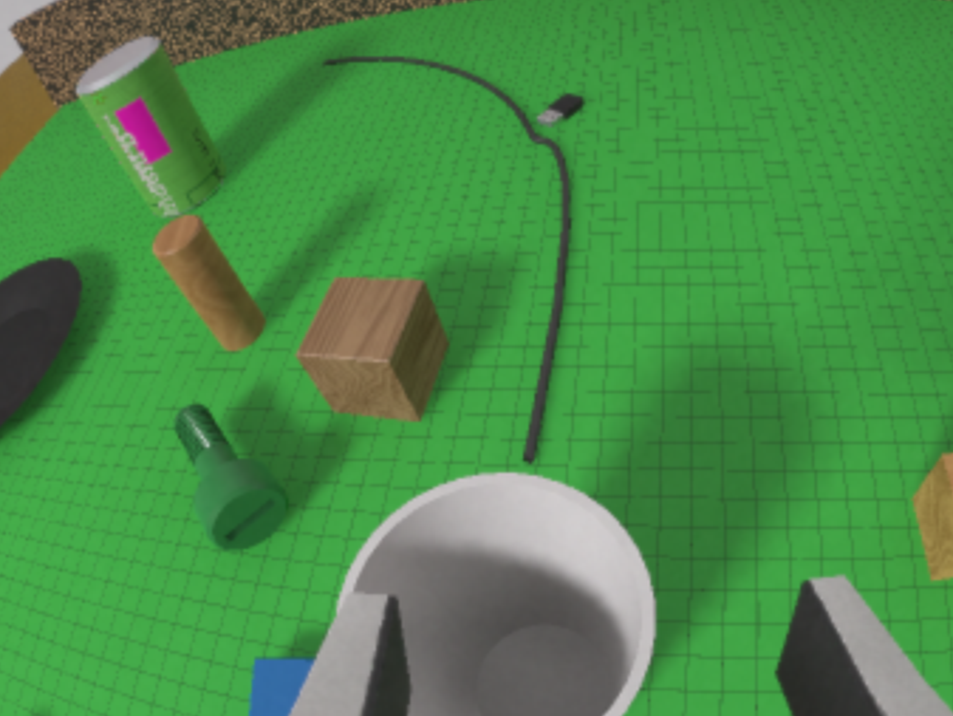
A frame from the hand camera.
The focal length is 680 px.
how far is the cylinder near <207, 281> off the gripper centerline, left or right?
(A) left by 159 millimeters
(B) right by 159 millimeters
A
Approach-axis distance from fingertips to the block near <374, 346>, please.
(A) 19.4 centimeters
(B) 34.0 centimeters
A
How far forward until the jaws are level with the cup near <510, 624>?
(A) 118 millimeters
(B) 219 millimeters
A
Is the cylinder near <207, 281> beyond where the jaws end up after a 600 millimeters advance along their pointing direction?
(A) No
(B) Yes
A
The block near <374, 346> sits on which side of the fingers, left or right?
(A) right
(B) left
B
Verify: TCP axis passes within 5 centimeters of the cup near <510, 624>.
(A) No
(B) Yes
A
